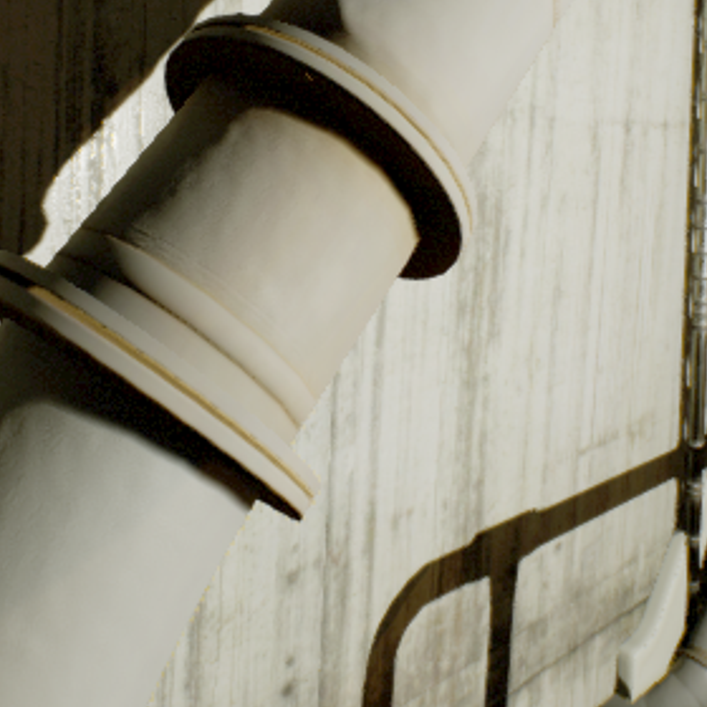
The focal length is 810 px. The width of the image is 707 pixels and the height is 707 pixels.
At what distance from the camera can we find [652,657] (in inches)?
211

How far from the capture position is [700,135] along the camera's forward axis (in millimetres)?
4664

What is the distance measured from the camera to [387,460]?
11.2ft

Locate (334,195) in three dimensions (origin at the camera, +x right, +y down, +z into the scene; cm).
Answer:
(-3, -25, 123)

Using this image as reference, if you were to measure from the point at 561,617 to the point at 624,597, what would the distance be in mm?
692

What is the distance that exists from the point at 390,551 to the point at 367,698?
60cm

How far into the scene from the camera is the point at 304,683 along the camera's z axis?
11.0 ft

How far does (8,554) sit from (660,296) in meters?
4.42

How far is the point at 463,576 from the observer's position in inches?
156

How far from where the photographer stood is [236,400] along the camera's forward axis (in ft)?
3.83

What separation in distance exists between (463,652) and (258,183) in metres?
3.37

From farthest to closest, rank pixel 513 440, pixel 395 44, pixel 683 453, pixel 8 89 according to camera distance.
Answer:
pixel 683 453, pixel 513 440, pixel 8 89, pixel 395 44

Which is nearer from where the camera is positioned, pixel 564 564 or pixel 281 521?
pixel 281 521

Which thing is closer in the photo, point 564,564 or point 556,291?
point 556,291

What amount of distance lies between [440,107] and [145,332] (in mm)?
635

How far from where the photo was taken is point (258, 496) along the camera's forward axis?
1359 millimetres

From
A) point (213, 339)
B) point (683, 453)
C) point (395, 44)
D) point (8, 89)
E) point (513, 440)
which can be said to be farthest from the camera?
point (683, 453)

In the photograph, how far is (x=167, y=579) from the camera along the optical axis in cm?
116

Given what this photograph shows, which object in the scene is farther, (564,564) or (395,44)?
(564,564)

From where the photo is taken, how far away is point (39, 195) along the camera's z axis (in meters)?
2.14

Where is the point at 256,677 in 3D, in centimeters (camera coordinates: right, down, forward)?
(-36, 112, 317)

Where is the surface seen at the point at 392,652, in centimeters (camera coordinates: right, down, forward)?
(15, 120, 371)

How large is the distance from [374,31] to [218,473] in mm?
738
